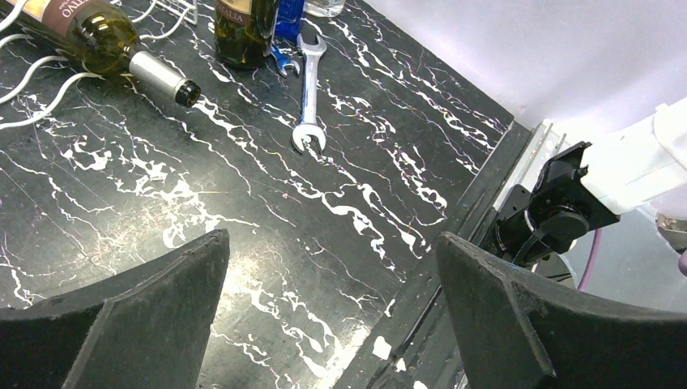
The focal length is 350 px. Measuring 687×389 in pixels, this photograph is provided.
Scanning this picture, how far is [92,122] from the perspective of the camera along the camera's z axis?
1.208 ft

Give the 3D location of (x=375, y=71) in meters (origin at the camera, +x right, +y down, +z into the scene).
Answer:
(0.060, -0.199, 0.550)

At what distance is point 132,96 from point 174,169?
0.111m

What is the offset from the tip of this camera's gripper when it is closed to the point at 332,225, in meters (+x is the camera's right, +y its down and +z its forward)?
(-0.003, 0.013, 0.245)

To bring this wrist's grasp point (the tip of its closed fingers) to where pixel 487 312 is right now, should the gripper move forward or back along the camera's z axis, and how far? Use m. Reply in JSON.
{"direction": "back", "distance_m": 0.048}

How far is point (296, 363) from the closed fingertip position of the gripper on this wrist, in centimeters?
21.4

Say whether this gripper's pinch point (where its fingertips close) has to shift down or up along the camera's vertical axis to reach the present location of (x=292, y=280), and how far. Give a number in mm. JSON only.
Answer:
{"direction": "down", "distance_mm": 65}

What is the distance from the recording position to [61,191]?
0.325 metres

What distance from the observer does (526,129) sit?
0.613 metres

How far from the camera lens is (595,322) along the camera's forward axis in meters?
0.060

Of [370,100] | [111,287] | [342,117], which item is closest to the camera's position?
[111,287]

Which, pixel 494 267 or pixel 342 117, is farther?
pixel 342 117

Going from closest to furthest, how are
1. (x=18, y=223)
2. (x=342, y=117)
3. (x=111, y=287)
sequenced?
(x=111, y=287) < (x=18, y=223) < (x=342, y=117)

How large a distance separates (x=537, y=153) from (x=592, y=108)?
113 millimetres

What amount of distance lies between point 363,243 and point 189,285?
29.6 centimetres

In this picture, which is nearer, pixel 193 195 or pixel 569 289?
pixel 569 289

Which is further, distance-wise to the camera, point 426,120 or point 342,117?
point 426,120

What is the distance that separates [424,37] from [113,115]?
0.516 metres

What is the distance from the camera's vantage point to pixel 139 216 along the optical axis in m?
0.336

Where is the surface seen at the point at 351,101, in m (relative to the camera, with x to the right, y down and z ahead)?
(0.020, -0.138, 0.502)

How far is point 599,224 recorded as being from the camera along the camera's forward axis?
0.337m

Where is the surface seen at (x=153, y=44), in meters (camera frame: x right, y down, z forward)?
(-0.235, -0.196, 0.444)

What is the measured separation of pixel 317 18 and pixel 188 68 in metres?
0.243

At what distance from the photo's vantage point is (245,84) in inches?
17.98

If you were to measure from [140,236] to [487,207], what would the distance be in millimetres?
424

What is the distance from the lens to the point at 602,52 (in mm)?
508

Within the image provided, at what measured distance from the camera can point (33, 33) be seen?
0.351 meters
